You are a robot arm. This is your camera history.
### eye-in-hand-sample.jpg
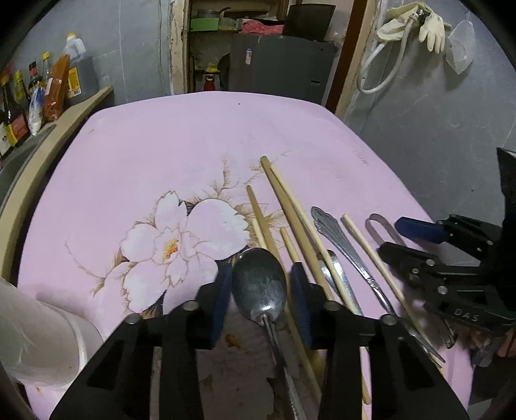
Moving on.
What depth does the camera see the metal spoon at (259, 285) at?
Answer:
I'd say 0.11 metres.
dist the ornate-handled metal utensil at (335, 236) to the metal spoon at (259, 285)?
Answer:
Close to 0.08 metres.
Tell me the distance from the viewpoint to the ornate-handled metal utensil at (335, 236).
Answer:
Roughly 0.15 metres.
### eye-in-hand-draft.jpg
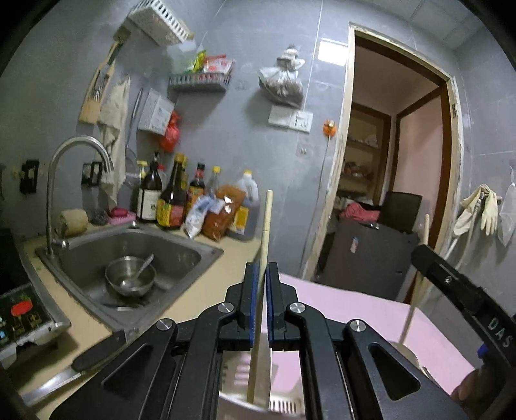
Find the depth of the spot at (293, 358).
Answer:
That's 0.23 metres.
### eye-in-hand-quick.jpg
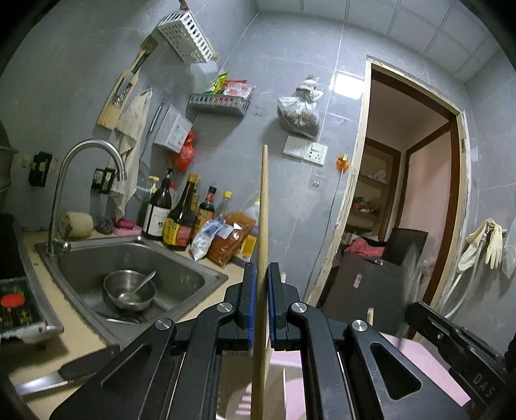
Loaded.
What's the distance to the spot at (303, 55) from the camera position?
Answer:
About 0.77 metres from the camera.
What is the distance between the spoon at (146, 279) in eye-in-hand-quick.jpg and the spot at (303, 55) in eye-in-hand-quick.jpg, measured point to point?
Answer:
roughly 1.23 metres
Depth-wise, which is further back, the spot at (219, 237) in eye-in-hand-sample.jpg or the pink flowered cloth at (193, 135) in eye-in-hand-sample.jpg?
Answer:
The pink flowered cloth at (193, 135) in eye-in-hand-sample.jpg is deeper.
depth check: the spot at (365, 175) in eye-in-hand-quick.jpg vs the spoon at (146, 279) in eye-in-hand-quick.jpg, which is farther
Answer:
It's the spot at (365, 175) in eye-in-hand-quick.jpg.
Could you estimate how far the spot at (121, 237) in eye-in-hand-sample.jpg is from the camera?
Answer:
0.13 metres or so.
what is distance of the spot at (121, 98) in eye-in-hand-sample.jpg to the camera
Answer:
Estimated at 0.45 metres.
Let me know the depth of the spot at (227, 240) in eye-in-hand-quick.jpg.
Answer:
Close to 0.66 metres.
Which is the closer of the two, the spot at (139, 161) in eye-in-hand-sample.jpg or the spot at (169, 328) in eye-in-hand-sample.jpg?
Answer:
the spot at (169, 328) in eye-in-hand-sample.jpg
